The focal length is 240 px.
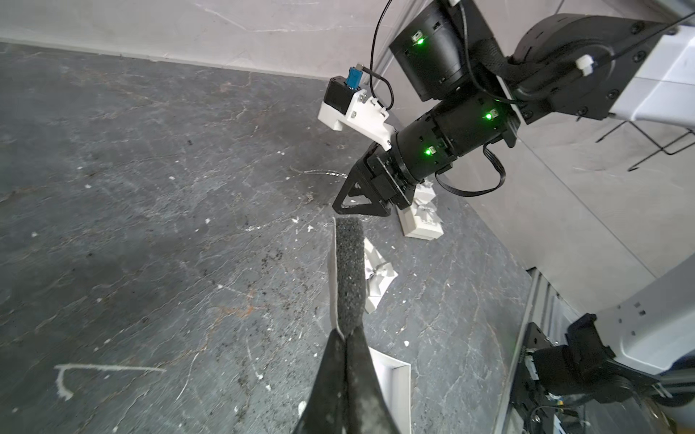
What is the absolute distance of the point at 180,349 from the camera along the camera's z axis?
0.217 m

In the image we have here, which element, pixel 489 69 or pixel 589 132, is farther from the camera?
pixel 589 132

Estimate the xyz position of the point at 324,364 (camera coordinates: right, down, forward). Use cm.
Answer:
(-0.7, 4.5, 7.4)

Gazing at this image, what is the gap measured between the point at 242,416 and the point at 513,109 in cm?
34.3

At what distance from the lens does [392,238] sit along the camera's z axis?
44.3 centimetres

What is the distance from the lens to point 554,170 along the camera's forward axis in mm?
599

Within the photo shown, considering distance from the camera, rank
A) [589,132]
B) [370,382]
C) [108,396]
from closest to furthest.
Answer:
[370,382]
[108,396]
[589,132]

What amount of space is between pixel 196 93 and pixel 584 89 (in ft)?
1.585

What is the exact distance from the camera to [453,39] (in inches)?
7.65

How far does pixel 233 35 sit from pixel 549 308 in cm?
90.0

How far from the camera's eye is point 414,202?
47.3 cm

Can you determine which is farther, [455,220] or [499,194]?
[499,194]

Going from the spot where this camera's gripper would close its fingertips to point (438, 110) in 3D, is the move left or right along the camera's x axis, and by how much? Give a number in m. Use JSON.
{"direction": "right", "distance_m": 0.086}

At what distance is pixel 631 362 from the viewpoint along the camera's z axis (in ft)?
1.013

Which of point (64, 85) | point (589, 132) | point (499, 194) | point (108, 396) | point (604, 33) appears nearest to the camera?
point (604, 33)

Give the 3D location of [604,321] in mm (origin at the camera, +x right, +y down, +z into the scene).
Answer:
(359, 150, 338)

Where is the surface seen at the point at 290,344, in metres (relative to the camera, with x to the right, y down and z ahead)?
(-0.062, 0.140, 0.264)

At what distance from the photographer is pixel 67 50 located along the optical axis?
0.323 meters

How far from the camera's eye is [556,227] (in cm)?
62.3

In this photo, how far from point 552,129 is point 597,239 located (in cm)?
26.7

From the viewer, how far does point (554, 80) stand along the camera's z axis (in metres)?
0.172

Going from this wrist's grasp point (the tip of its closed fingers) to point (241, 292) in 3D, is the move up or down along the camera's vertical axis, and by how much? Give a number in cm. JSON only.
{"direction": "down", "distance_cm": 3.7}

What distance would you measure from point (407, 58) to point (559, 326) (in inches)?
26.72

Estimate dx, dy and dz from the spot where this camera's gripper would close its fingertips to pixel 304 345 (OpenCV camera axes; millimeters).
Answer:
(-47, 94, 175)

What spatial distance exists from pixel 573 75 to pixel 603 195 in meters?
0.583

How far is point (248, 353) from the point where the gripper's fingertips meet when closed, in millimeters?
195

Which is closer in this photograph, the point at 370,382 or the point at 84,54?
the point at 370,382
